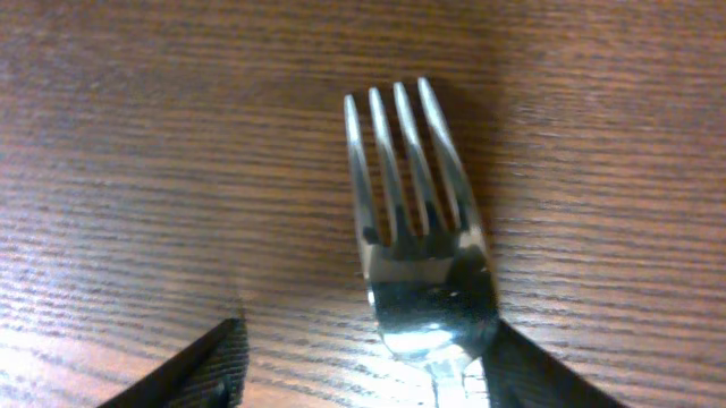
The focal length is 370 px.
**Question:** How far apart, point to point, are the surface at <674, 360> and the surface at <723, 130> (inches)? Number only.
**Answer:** 2.4

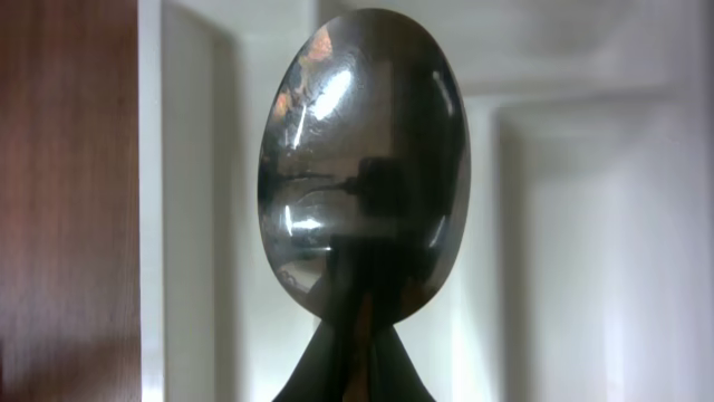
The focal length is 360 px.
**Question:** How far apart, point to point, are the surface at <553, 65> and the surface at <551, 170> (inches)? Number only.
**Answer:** 3.0

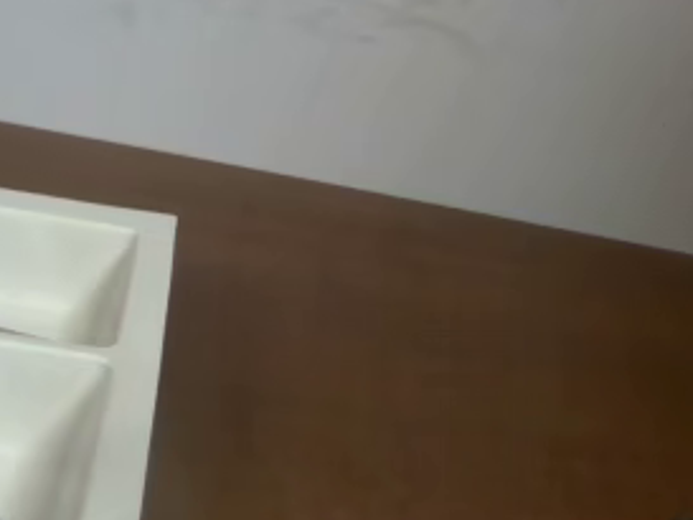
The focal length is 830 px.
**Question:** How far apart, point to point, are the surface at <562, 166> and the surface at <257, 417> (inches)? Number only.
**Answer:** 14.5

